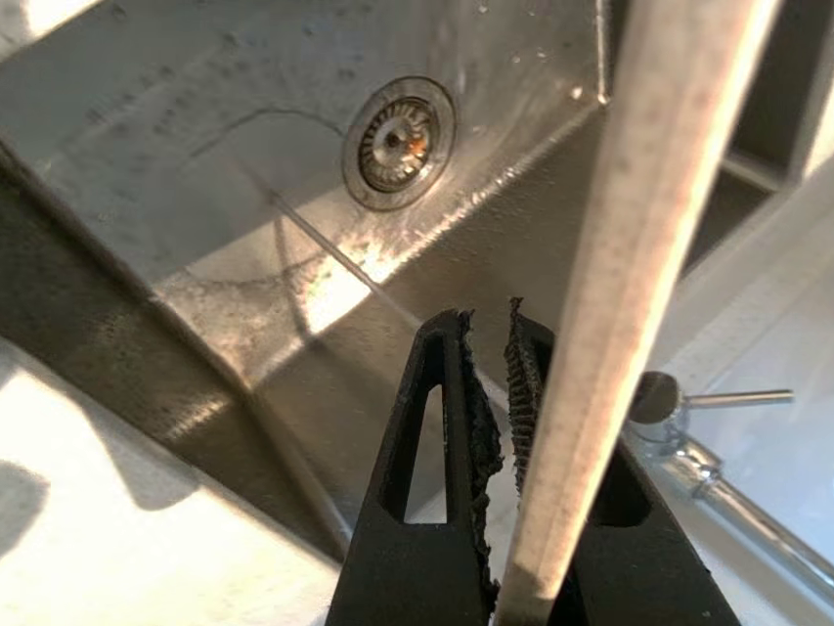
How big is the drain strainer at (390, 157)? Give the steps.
Physical size ~ 11.5 cm
Edge pixels: (364, 204), (434, 82)
Size in the image = sqrt((434 - 364)**2 + (204 - 82)**2) = 141 px
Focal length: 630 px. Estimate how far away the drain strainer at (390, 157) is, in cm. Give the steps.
Depth = focal length * physical size / size in the image = 630 * 11.5 / 141 = 51.4 cm
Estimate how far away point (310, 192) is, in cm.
49.7
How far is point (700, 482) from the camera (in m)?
0.479
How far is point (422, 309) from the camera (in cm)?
57.8
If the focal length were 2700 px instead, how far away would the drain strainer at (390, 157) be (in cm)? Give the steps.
Depth = focal length * physical size / size in the image = 2700 * 11.5 / 141 = 220.2 cm
